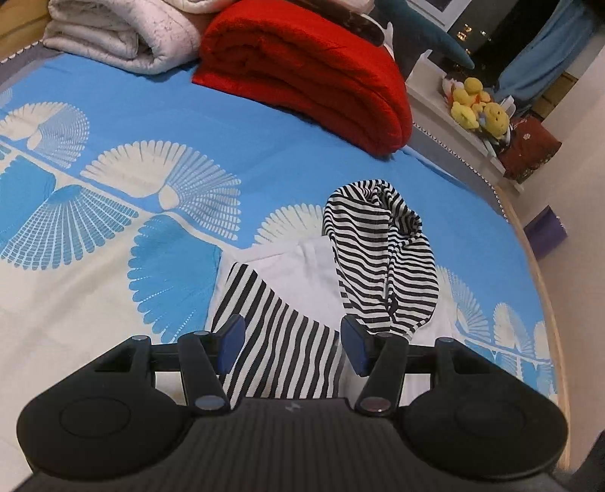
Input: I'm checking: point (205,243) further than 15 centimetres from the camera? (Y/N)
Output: Y.
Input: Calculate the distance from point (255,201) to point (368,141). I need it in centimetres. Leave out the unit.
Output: 39.0
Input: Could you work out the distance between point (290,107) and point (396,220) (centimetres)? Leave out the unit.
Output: 37.5
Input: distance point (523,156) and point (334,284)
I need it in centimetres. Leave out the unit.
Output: 135.2
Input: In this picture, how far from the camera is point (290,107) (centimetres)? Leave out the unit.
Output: 62.6
